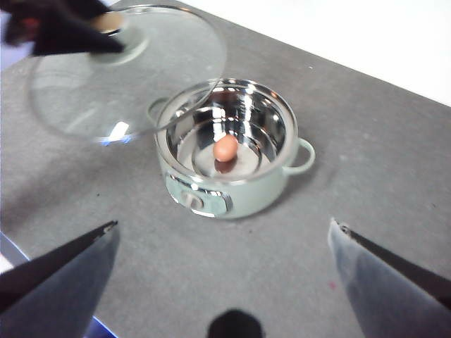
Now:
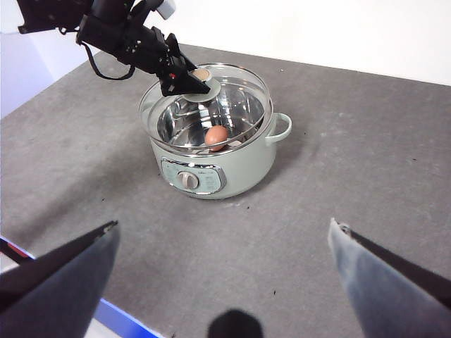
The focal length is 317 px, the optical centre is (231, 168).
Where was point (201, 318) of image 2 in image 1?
out of view
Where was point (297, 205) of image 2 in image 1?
[302, 239]
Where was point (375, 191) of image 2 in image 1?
[387, 236]
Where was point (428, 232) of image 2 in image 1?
hidden
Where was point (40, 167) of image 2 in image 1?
[34, 143]
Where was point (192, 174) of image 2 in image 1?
[196, 197]
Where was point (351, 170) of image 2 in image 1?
[366, 207]
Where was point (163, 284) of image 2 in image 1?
[152, 306]
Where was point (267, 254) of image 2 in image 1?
[263, 290]
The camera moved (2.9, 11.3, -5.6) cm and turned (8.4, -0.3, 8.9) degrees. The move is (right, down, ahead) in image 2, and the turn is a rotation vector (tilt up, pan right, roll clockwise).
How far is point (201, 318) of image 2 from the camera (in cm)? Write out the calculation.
Same point in image 1: out of view, so can't triangulate
Estimated depth ≈ 47.6 cm
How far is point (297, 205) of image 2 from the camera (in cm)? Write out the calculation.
Same point in image 1: (302, 239)
Lens distortion: small
With the camera's turn undone = (302, 239) rotated by (-8.4, 0.3, -8.9) degrees = (321, 277)
Disparity in y = 277 − 205 = 72 px
Pixels from centre = 277 − 168 = 109 px
Depth = (focal length × move down − pixels from centre × move ahead) ÷ disparity = (317 × 11.3 − 109 × (-5.6)) ÷ 72 = (3582.1 − (-610.4)) ÷ 72 = 4192.5 ÷ 72 = 58.2 cm
